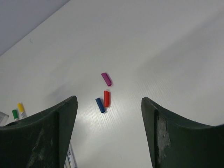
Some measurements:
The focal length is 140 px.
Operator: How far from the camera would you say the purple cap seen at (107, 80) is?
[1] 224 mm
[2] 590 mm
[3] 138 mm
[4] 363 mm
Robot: 4
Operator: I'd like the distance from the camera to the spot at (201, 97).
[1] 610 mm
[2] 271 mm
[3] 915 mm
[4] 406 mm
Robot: 2
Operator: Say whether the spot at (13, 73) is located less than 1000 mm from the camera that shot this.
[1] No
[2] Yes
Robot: 2
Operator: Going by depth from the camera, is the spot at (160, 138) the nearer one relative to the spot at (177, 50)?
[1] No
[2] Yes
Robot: 2
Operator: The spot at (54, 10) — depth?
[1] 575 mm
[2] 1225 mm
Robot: 1
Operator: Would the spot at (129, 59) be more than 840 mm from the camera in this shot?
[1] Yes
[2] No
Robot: 2
